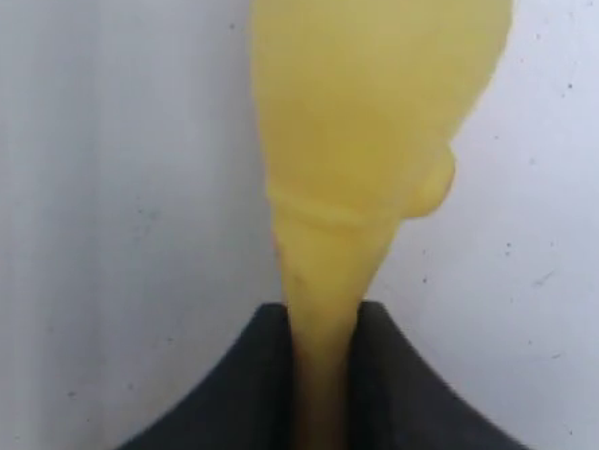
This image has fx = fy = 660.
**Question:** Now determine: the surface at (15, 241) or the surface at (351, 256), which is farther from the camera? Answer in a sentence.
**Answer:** Between the surface at (15, 241) and the surface at (351, 256), the greater distance from the camera belongs to the surface at (15, 241).

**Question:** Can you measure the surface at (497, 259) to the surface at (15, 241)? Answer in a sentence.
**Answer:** Between the surface at (497, 259) and the surface at (15, 241), the distance is 4.3 inches.

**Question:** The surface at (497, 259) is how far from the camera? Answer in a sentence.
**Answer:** The surface at (497, 259) is at a depth of 5.5 inches.

